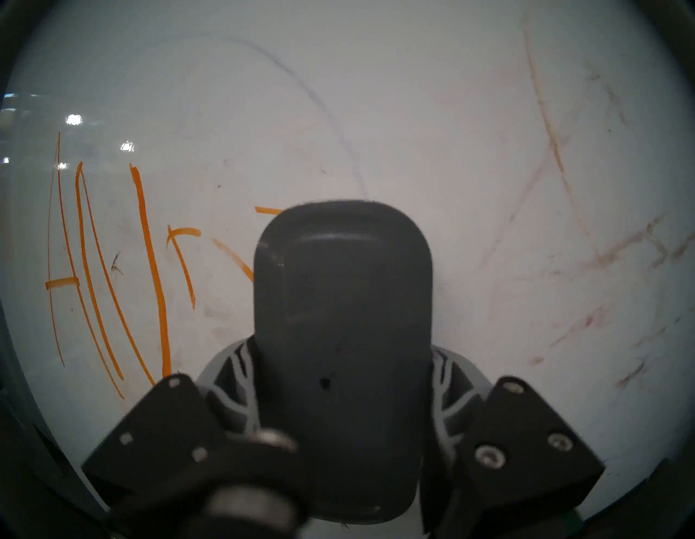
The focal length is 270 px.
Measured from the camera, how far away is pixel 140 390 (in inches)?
5.77

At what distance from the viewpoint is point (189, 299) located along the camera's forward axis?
12.3 centimetres

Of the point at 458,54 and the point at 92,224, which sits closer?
the point at 458,54

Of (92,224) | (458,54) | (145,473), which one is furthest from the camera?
(92,224)

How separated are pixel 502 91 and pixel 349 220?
0.235 ft

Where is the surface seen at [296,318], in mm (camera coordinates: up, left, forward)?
(-18, 16, 90)

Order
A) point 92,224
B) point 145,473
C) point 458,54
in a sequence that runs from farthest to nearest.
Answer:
point 92,224
point 458,54
point 145,473

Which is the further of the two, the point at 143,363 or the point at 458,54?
the point at 143,363

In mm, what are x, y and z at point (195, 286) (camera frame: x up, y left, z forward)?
(-10, 71, 121)

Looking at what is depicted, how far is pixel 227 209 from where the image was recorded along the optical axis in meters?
0.11

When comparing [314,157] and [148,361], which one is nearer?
[314,157]

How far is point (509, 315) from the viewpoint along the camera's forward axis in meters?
0.10

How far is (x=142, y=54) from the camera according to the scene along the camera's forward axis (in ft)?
0.33

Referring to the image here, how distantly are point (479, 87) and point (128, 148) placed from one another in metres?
0.16

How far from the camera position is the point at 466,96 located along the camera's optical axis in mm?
85

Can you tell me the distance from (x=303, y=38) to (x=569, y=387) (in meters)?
0.18

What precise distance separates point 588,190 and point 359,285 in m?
0.09

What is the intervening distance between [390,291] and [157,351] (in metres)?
0.14

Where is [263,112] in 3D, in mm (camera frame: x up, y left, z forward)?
(60, 32, 98)

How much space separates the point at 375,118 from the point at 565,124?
0.07 meters

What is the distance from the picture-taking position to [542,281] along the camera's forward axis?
0.09 metres

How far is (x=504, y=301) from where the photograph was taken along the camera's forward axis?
0.10 m

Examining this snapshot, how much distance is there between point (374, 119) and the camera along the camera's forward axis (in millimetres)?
92
